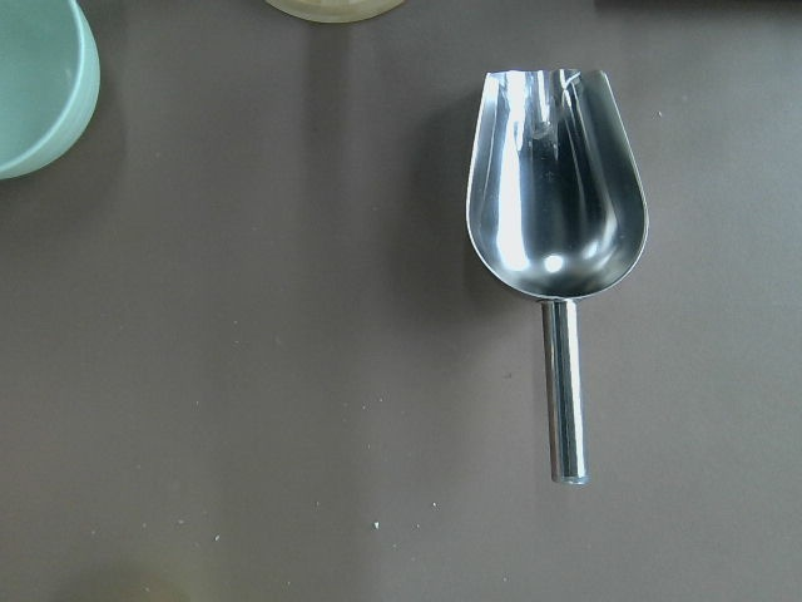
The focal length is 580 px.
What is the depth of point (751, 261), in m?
0.349
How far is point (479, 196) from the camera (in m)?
0.322
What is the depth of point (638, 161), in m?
0.353
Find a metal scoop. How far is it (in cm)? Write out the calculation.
Pixel: (559, 188)
Edges: (557, 70), (557, 480)
Apparent size = 480 - 70 = 410 px
Physical size ≈ 23.1 cm
Depth = focal length * physical size / apparent size = 580 * 23.1 / 410 = 32.7 cm
